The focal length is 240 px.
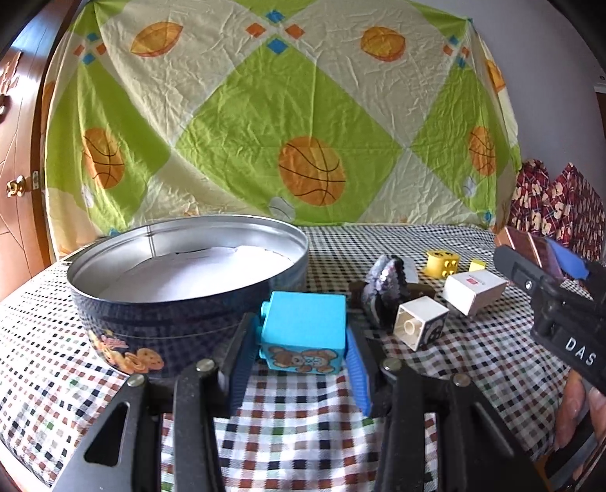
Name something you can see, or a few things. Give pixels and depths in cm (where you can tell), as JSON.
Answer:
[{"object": "blue block", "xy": [304, 330], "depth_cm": 10.2}, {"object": "paper-lined tin", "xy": [188, 297]}]

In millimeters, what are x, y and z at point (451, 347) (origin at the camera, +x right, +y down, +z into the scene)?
(133, 89, 171)

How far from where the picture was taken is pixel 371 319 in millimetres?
204

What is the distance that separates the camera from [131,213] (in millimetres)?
459

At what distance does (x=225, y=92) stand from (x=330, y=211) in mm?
371

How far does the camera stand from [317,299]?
0.383 feet

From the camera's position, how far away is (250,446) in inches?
3.75

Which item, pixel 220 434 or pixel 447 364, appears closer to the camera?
pixel 220 434

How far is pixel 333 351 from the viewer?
3.69 inches

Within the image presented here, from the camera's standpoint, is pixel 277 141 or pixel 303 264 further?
pixel 277 141

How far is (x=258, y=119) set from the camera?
45.6cm

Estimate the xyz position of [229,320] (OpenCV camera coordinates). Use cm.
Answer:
(-4.6, 4.6, 13.9)

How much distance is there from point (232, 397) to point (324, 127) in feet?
1.739

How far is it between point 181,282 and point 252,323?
21.2 cm

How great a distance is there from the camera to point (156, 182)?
46.9 centimetres

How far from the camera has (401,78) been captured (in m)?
0.465

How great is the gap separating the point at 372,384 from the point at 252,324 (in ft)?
0.196

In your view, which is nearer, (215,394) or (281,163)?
(215,394)
